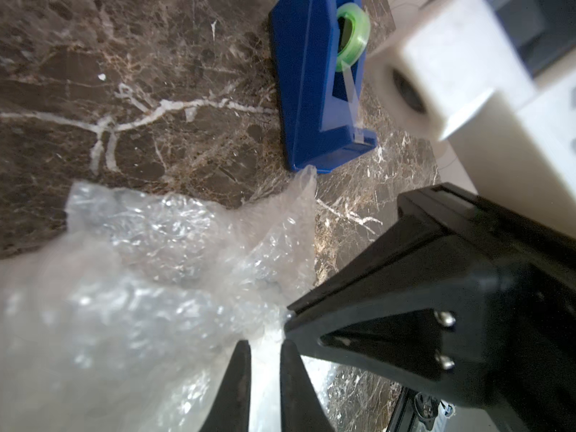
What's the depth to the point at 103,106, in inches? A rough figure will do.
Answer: 5
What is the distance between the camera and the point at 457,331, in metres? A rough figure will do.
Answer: 0.09
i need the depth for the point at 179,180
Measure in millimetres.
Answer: 163
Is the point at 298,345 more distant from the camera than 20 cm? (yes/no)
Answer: no
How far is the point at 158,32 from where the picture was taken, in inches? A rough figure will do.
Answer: 6
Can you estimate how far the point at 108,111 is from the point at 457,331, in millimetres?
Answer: 201
